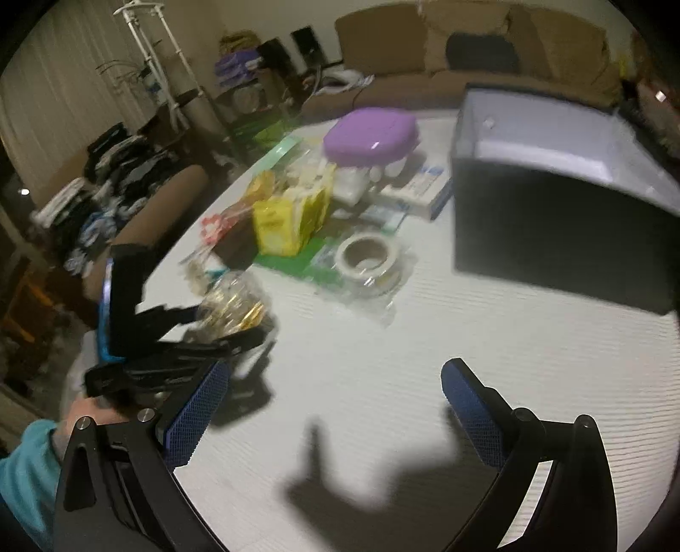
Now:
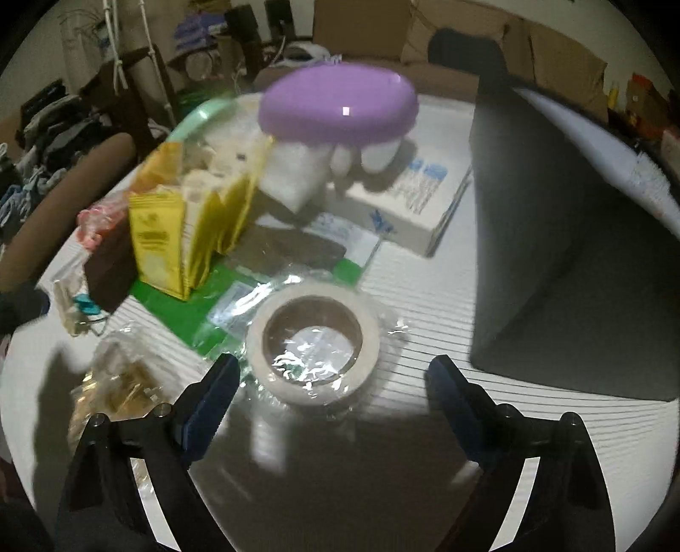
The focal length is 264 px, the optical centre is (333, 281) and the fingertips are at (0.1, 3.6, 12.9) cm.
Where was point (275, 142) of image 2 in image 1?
[337, 167]
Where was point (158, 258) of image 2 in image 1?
[277, 236]
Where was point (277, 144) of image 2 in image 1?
[338, 168]
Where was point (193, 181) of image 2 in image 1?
[290, 193]
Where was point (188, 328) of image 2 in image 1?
[298, 270]
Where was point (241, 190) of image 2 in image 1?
[322, 195]
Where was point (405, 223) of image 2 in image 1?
[414, 202]
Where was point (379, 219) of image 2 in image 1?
[401, 203]
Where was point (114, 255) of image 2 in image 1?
[241, 239]
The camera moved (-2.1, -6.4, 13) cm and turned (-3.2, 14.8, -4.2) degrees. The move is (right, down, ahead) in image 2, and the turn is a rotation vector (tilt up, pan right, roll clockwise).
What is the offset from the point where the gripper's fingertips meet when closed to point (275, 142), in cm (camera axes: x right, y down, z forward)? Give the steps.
In image 1: (337, 167)
Lens distortion: too large to triangulate
Depth ≈ 17.1 cm
Right of the camera ≈ -4.3 cm
Down from the camera ≈ -10.3 cm
Offset = (right, down, depth) - fingertips = (-4.3, -10.3, 17.1) - (0.1, 3.6, 12.9) = (-4.4, -13.9, 4.2) cm
Between the fingers? no
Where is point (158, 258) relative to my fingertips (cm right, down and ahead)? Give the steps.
In image 1: (277, 236)
Lens distortion: noticeable, but triangulation still works here
Without the rotation = (277, 236) rotated by (3.2, -14.8, 4.2) degrees = (203, 208)
Parallax in y = 208 - 258 = -50 px
Pixels from centre = 208 - 281 = -73 px
Depth = (focal length * move down - pixels from centre * move ahead) / parallax = (264 * (-6.4) - (-73) * 13) / (-50) = (-1689.6 - (-949)) / (-50) = -740.6 / (-50) = 14.8 cm
Right of the camera ≈ -11.8 cm
Down from the camera ≈ -1.5 cm
Offset = (right, down, depth) - fingertips = (-11.8, -1.5, 14.8) - (0.1, 3.6, 12.9) = (-11.9, -5.1, 1.9) cm
Between the fingers? no
